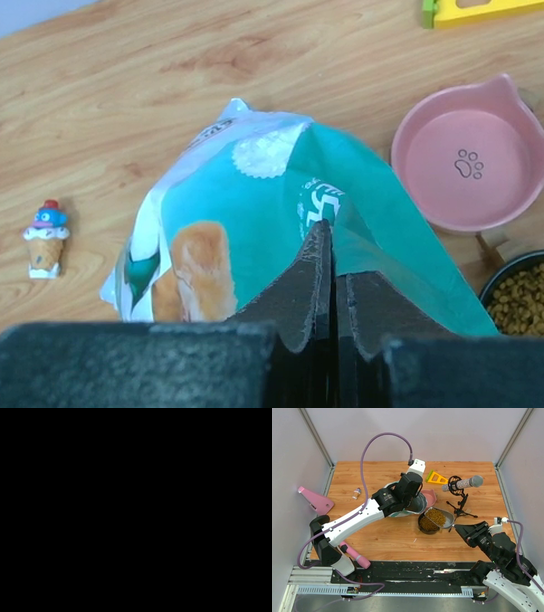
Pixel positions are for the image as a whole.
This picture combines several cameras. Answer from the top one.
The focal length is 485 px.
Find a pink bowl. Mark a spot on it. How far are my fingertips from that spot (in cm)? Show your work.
Where the fingertips would meet: at (333, 235), depth ≈ 14.9 cm
Pink bowl: at (509, 136), depth ≈ 42.2 cm
Forward = object depth - fingertip depth = 42.2 - 14.9 = 27.3 cm
Right of the fingertips ≈ 15.2 cm
Down from the fingertips ≈ -5.5 cm
Total distance = √(forward² + right² + down²) = √(27.3² + 15.2² + (-5.5)²) = 31.7 cm
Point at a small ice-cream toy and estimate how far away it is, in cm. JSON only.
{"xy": [47, 237], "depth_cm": 47.7}
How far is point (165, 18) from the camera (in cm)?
56.7
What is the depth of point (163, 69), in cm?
54.7
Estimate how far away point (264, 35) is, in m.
0.534
